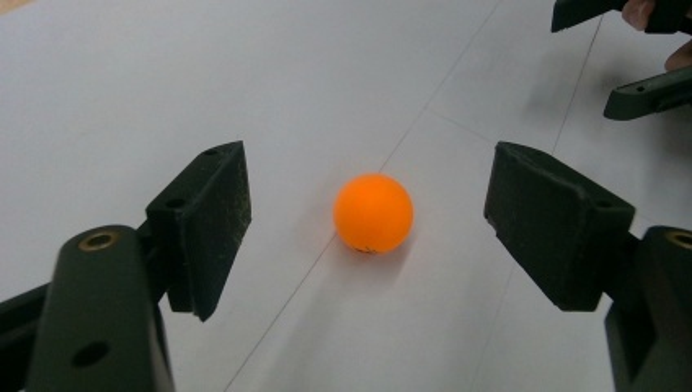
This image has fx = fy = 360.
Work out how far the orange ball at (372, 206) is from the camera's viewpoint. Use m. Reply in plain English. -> The orange ball at (372, 206) has a depth from the camera of 0.163 m.
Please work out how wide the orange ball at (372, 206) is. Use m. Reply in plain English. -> Measured across, the orange ball at (372, 206) comes to 0.037 m.
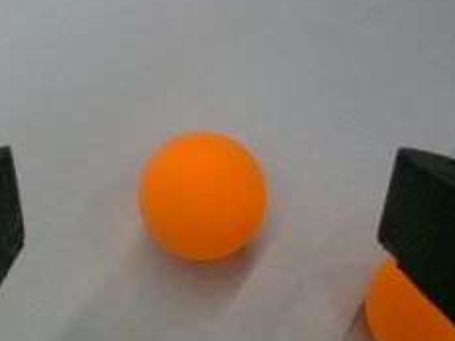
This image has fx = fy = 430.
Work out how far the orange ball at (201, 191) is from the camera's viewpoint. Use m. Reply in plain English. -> The orange ball at (201, 191) has a depth from the camera of 0.117 m.
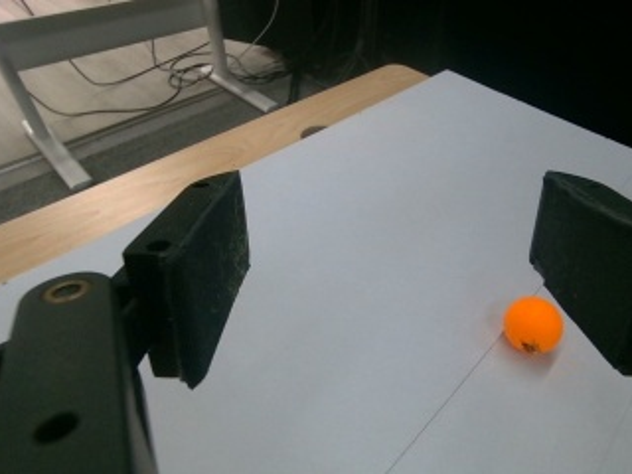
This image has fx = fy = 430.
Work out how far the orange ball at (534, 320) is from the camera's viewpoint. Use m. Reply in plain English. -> The orange ball at (534, 320) has a depth from the camera of 0.291 m.
